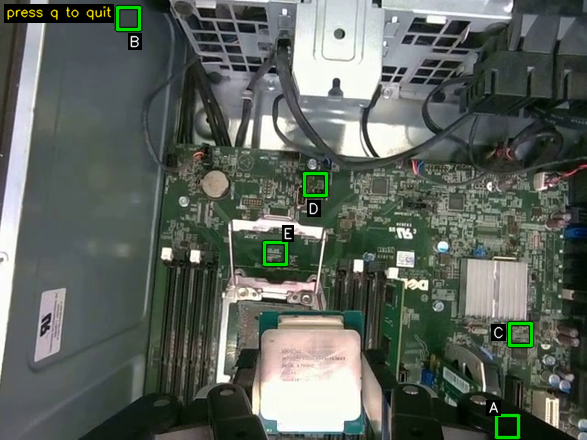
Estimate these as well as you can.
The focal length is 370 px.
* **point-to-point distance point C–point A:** 21 cm
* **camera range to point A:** 9 cm
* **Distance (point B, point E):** 17 cm
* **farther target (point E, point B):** point E
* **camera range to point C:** 26 cm
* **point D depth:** 27 cm
